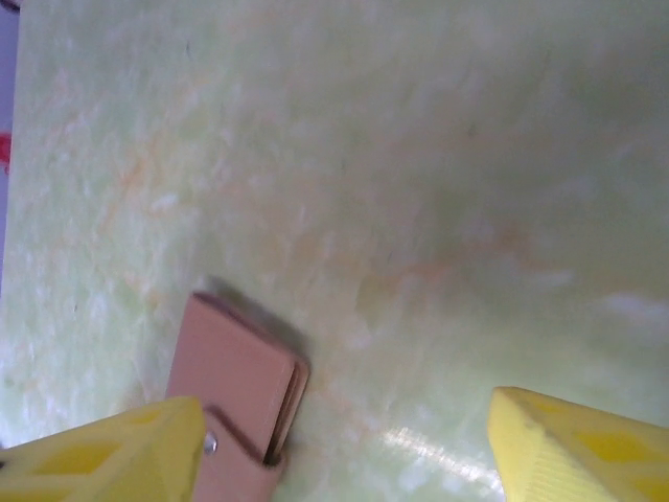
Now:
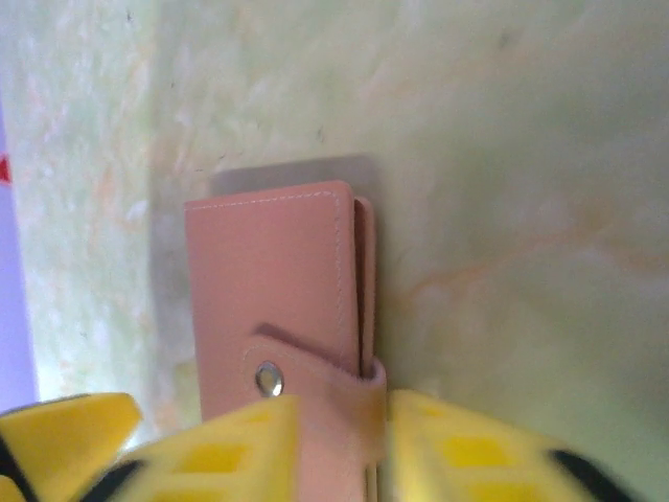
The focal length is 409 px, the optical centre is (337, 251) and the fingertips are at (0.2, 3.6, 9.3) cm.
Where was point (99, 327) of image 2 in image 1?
[97, 303]
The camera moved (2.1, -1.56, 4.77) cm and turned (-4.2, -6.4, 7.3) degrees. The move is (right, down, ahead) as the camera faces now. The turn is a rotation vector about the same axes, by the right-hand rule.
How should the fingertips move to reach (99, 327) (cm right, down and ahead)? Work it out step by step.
Match in image 1: (97, 303)
Lens distortion: small
Corrected for the turn = (97, 303) rotated by (4.2, 6.4, -7.3) degrees = (163, 296)
Disparity in x = 163 - 99 = 64 px
Pixels from centre = 163 - 337 = -174 px
Depth = (focal length * move right - pixels from centre * move ahead) / disparity = (409 * 2.1 - (-174) * 4.77) / 64 = (858.9 - (-829.98)) / 64 = 1688.88 / 64 = 26.4 cm
Right of the camera ~ -15.5 cm
Down from the camera ~ 5.0 cm
From the fingertips = (right, down, depth) - fingertips = (-15.5, 5.0, 26.4) - (0.2, 3.6, 9.3) = (-15.7, 1.4, 17.1) cm
Would closing now pinch that exact spot? no
